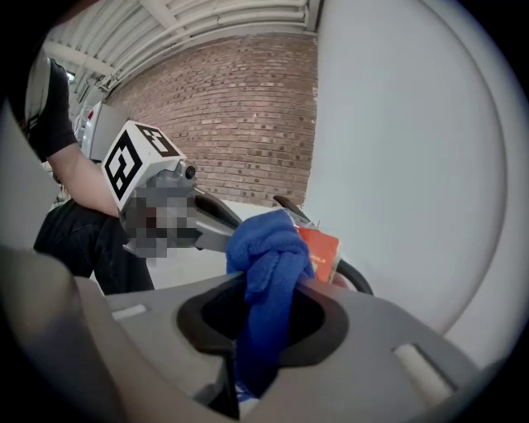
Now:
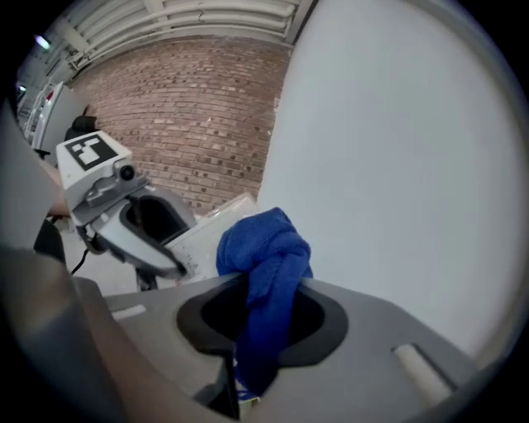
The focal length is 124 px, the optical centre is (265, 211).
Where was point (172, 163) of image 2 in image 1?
[225, 159]
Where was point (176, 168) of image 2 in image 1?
[229, 163]
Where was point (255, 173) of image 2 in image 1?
[304, 161]
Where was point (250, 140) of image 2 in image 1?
[296, 131]
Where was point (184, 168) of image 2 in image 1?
[237, 162]
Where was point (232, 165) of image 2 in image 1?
[282, 155]
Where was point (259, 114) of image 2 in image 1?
[300, 105]
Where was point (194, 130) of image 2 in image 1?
[242, 126]
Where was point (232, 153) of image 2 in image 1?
[281, 144]
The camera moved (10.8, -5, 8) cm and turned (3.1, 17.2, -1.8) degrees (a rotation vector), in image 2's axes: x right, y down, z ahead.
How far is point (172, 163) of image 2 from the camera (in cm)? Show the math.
In image 1: (225, 159)
Lens distortion: too large to triangulate
Depth by eye: about 82.3 cm
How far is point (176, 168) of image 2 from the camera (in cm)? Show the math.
In image 1: (229, 163)
Lens distortion: too large to triangulate
Depth by eye: about 83.6 cm
